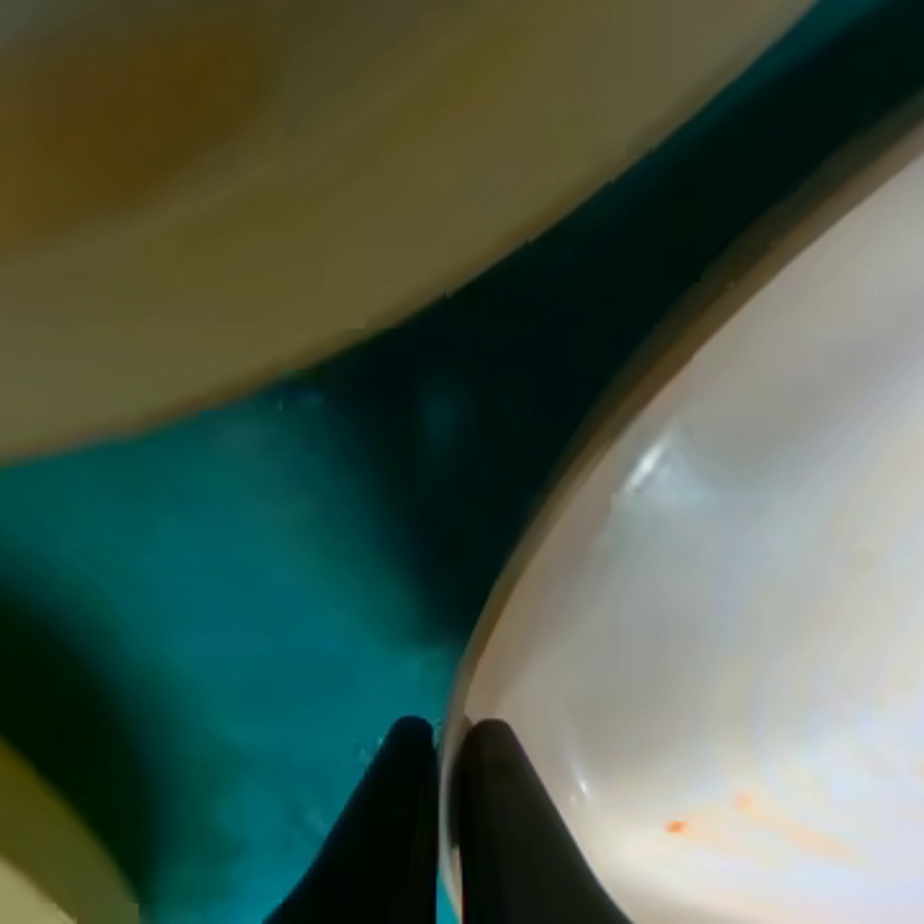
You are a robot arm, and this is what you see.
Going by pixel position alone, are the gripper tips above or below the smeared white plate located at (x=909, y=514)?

In the shot, the gripper tips are below the smeared white plate located at (x=909, y=514).

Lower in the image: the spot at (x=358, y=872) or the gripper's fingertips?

The spot at (x=358, y=872) is lower in the image.

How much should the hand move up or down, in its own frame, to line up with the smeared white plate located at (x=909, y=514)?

The gripper should go 2.5 cm up.

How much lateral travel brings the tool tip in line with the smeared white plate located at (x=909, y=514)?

5.4 cm to the right, more or less.

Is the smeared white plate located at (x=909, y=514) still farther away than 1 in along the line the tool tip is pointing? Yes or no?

No.

